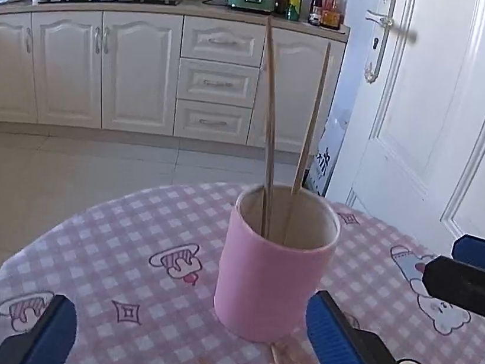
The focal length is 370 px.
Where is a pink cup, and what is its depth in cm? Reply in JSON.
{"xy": [265, 284], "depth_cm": 24.7}
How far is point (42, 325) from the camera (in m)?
0.092
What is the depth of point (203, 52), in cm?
167.9
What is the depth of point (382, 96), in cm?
73.4
